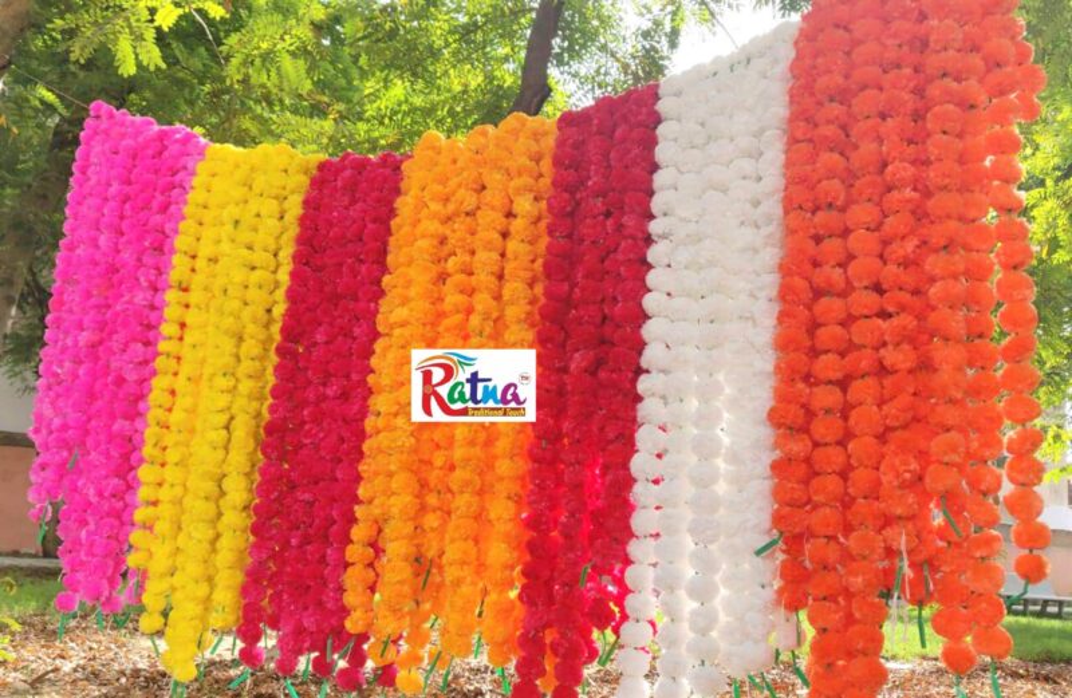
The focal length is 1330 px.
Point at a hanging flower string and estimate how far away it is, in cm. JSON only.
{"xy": [319, 420], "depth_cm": 366.6}
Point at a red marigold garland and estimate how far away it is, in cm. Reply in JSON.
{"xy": [622, 334], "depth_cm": 332.3}
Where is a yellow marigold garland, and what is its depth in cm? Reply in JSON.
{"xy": [219, 391], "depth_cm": 377.1}
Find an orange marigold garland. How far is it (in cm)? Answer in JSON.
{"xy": [513, 336], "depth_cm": 348.4}
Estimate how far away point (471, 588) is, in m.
3.365
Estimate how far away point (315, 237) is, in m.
3.801
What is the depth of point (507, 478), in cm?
340.9
